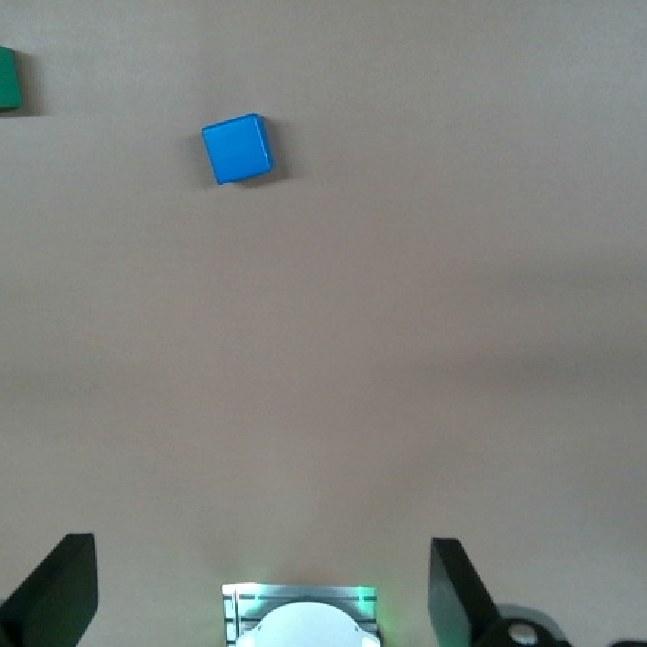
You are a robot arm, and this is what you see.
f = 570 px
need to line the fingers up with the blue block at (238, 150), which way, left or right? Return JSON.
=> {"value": "left"}
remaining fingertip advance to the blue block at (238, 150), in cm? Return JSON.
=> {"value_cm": 35}
